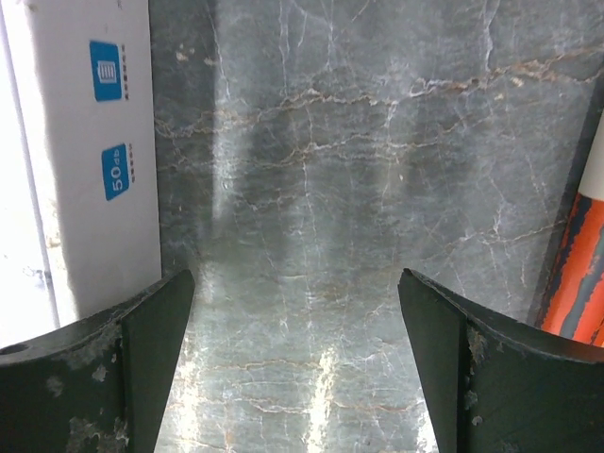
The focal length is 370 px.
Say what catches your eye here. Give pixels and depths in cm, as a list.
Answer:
- box wall [95,170]: 10.5 cm

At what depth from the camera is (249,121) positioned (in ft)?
0.457

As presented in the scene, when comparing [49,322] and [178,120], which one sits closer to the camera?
[49,322]

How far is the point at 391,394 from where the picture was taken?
0.610 ft

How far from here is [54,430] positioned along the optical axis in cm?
6.7

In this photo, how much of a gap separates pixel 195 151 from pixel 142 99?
2.6cm

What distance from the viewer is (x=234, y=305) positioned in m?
0.171

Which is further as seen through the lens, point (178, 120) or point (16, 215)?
point (178, 120)

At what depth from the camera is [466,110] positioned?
0.437ft

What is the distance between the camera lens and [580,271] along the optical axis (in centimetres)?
13.8

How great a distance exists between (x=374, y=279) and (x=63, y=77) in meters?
0.130

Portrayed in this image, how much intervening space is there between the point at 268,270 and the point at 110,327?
81 millimetres

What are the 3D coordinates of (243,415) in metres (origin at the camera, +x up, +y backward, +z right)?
(-0.101, -0.197, -0.031)

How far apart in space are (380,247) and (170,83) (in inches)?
4.12

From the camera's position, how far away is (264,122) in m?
0.139

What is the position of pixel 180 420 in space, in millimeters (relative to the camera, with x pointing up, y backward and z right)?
(-106, -202, -66)

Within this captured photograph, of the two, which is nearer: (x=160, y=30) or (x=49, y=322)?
(x=49, y=322)

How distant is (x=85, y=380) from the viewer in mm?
76
